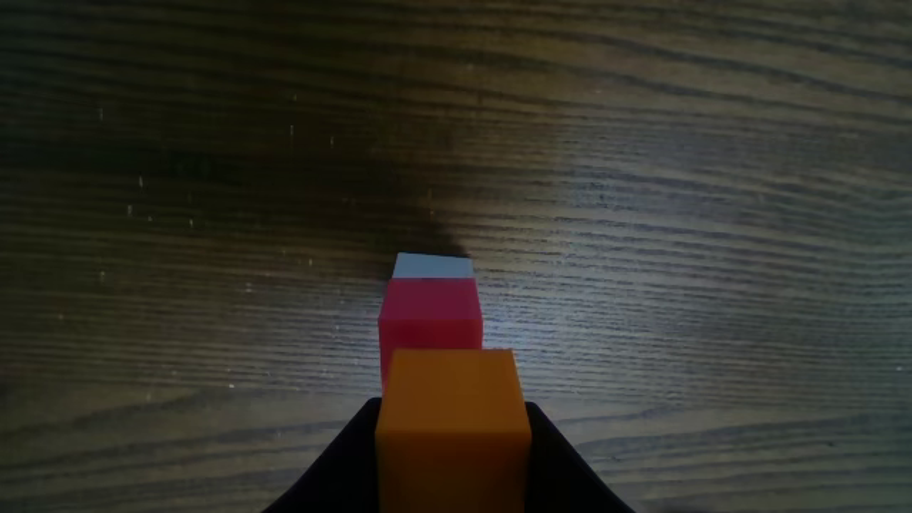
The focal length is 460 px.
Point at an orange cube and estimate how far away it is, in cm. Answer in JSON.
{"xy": [453, 433], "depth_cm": 7.6}
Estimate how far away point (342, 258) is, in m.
0.161
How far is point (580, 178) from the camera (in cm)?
15.5
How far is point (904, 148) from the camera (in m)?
0.155
